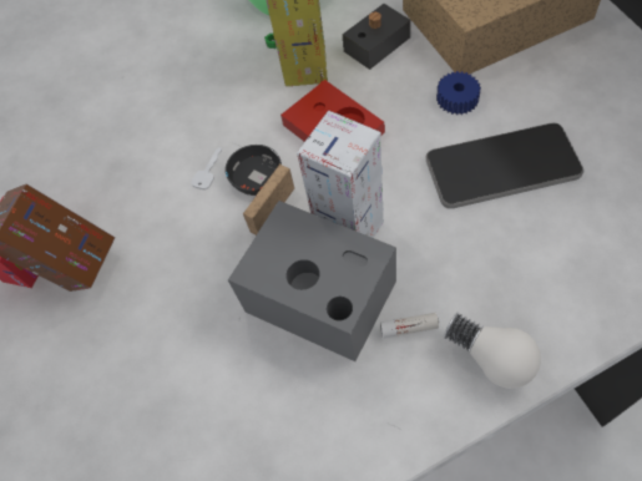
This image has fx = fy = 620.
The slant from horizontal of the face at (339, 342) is 90°.
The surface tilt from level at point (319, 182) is 90°.
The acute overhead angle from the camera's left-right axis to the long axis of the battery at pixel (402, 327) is 8°.
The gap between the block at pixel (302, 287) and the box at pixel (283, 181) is 27 millimeters.
